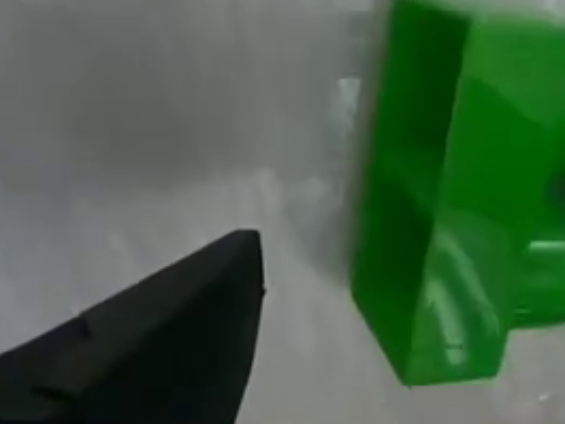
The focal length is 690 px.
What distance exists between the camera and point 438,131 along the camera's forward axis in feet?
0.396

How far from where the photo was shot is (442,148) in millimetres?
120

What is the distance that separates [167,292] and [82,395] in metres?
0.023

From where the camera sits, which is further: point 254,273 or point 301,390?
point 301,390

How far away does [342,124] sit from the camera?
0.455 ft

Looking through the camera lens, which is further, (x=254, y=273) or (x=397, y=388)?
(x=397, y=388)

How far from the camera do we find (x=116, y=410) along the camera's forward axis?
0.069 m

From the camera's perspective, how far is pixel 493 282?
0.121 m

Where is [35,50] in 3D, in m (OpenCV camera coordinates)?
(-0.043, -0.029, 0.129)

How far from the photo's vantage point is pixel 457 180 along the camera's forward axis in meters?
0.114

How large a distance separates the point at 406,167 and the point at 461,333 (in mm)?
32

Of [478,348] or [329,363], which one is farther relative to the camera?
[329,363]

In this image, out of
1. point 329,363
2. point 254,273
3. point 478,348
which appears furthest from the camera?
point 329,363

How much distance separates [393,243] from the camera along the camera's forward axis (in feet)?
0.427

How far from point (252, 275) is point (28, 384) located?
0.041 metres

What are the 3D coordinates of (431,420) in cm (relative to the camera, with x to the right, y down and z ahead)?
(3.7, 5.1, 17.0)

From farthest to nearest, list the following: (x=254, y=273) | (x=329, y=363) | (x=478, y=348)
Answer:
(x=329, y=363) > (x=478, y=348) > (x=254, y=273)

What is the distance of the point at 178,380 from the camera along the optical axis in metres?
0.081

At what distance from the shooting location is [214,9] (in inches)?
5.06

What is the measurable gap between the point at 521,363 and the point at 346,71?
0.086m

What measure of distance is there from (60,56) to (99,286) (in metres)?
0.046

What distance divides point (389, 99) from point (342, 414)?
7.8cm

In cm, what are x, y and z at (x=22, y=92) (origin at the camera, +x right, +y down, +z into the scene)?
(-4.5, -2.2, 13.2)
